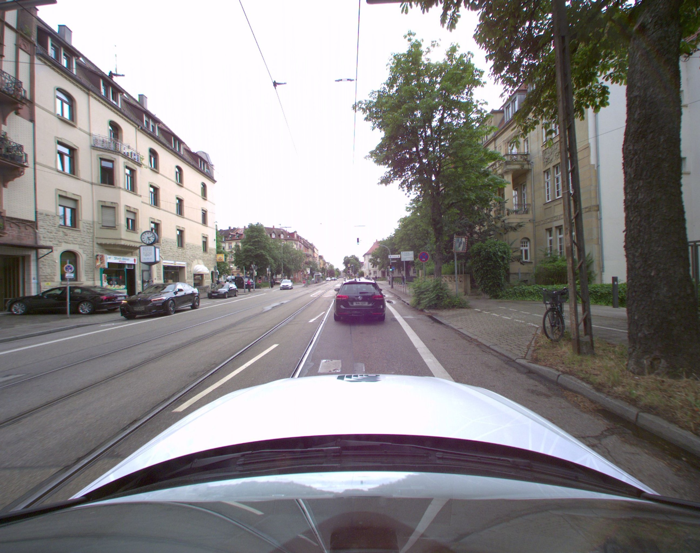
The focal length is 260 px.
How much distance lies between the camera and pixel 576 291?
4.44 m

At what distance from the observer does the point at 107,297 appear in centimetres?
1379

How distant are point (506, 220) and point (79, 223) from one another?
98.8ft

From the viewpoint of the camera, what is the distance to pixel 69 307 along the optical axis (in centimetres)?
1244

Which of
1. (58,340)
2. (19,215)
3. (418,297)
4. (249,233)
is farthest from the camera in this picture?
(249,233)

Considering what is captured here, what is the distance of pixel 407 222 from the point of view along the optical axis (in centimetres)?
3934

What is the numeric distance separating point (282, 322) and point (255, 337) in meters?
2.49

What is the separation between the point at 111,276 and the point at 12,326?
13.5 m

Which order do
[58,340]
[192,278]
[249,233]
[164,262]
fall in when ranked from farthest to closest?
[249,233] > [192,278] > [164,262] > [58,340]

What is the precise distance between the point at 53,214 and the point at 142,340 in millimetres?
16745

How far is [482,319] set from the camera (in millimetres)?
8820

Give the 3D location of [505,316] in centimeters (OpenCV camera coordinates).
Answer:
(522, 142, 909)

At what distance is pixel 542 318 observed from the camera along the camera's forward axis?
5402 millimetres

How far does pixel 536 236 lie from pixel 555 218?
1.93 metres

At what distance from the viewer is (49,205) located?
16.0 metres

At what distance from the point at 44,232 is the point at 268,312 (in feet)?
51.1

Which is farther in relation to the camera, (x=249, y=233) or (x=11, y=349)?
(x=249, y=233)

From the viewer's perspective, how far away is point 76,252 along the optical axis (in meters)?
17.5

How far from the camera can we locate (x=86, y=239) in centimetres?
1819

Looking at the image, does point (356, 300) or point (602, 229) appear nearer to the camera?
point (356, 300)

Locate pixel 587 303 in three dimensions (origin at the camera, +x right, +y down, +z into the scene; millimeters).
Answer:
(3960, 478, 4466)

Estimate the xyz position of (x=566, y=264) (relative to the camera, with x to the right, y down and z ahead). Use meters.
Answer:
(3.64, -0.18, 4.50)

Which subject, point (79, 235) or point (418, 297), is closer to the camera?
point (418, 297)
